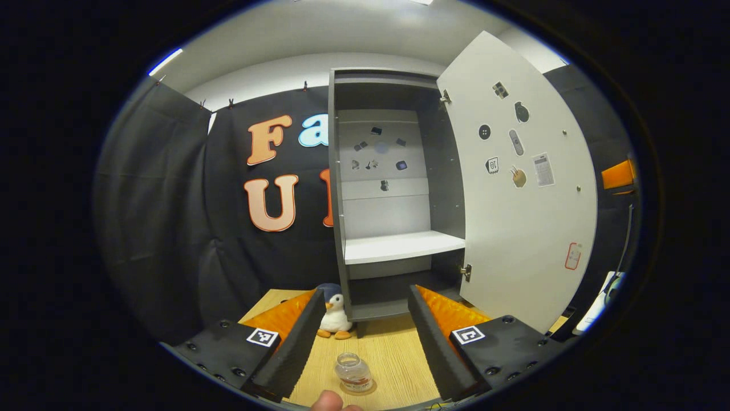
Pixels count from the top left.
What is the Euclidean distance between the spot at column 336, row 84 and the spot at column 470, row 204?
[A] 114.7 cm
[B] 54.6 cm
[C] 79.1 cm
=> [B]
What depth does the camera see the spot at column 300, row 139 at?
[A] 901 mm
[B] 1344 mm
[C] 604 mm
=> [A]
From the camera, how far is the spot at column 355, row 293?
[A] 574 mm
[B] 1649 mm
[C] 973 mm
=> [A]
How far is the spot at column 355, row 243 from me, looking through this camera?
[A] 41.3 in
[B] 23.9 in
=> [B]
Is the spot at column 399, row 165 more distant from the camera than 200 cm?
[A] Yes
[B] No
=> [B]
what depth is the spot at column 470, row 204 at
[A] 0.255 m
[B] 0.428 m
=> [B]
